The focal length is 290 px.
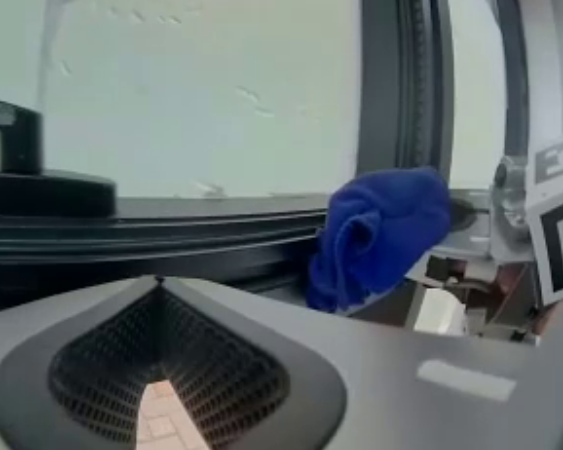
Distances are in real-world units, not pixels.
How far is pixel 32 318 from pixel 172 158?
18.5 cm

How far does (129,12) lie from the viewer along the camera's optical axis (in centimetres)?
16.1

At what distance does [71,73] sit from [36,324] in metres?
0.176

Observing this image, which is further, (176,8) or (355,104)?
(355,104)

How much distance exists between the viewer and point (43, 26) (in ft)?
0.396

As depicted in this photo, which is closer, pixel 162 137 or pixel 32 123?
pixel 32 123

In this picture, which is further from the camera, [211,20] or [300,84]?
[300,84]

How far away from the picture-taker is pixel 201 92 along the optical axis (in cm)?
22.9

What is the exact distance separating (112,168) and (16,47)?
0.115m

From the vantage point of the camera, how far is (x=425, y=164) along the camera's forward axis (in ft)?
1.244

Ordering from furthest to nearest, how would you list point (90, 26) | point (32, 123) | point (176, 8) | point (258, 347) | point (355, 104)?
point (355, 104)
point (176, 8)
point (90, 26)
point (32, 123)
point (258, 347)

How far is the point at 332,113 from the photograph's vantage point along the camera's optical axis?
1.195 feet

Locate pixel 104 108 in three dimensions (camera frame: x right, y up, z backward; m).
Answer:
(-0.123, 0.082, -0.173)

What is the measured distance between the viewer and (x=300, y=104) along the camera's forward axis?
32.1 cm

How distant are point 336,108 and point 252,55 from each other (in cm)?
14.6

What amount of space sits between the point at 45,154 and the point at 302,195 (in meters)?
0.264

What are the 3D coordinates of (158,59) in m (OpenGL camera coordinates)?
(-0.088, 0.129, -0.191)

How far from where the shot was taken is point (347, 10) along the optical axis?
351 millimetres

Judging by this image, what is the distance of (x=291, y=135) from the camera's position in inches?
12.65

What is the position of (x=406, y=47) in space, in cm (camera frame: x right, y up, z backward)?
(17.6, 21.0, -35.4)

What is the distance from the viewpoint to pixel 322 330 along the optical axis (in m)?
0.089

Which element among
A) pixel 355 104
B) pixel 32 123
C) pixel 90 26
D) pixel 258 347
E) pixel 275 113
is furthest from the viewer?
pixel 355 104

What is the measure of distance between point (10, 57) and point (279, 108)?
25.3 centimetres
